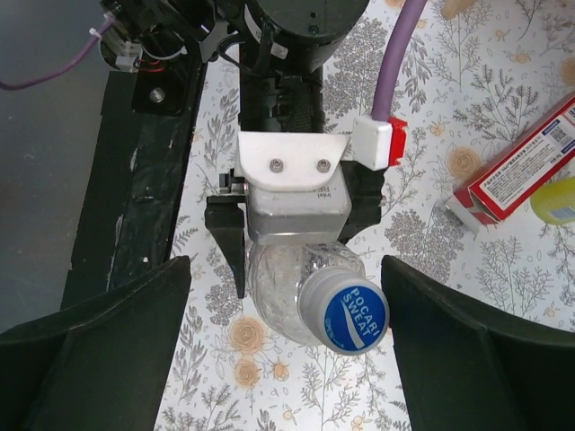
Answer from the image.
If the yellow squeeze bottle seen at x=553, y=199 were pushed sideways toward the image's middle, would it go right or left?
Answer: left
Because of the red carton seen at x=519, y=170, which side of the frame is the safe lane, right or left?
Answer: left
